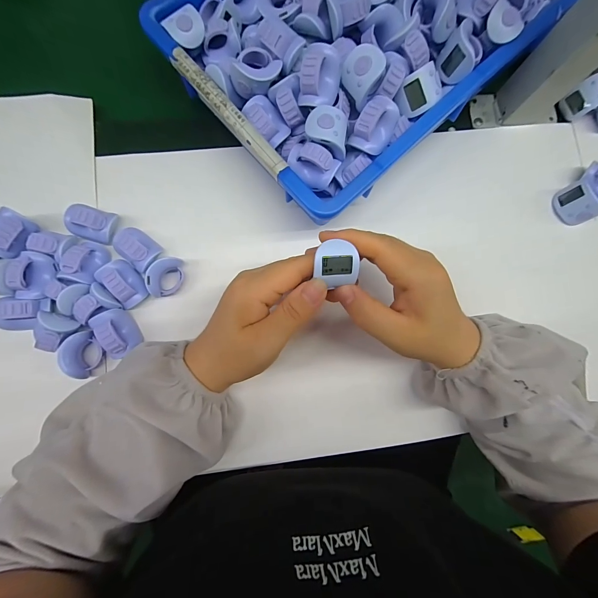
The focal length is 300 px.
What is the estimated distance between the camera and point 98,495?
0.20 metres

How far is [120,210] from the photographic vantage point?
29.9 centimetres

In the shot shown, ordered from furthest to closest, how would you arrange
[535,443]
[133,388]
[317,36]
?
[317,36] > [535,443] > [133,388]

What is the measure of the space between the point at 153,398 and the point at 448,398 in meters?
0.22

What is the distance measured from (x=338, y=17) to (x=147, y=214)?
246 millimetres

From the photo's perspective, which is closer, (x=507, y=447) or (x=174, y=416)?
(x=174, y=416)

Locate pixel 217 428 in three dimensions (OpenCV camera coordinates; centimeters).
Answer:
(-6.0, 9.6, 22.1)

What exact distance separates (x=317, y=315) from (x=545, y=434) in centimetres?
19.7

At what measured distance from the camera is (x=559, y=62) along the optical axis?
0.26 meters

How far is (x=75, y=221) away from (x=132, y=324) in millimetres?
103

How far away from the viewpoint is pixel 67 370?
246 millimetres

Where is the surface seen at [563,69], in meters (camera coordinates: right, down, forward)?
(0.231, -0.200, 0.261)

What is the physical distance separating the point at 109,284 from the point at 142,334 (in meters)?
0.05

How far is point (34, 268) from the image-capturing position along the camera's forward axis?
25.8 cm

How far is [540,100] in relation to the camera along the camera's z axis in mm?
295

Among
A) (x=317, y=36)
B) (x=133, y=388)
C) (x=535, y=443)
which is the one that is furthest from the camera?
(x=317, y=36)

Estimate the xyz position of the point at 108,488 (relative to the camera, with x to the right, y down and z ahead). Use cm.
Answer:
(-12.8, 12.7, 20.1)

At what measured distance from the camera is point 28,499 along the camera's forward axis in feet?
0.65

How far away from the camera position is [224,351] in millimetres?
194

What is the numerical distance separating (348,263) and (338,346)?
0.12m

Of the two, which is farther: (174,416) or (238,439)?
(238,439)

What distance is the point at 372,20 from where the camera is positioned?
244 mm
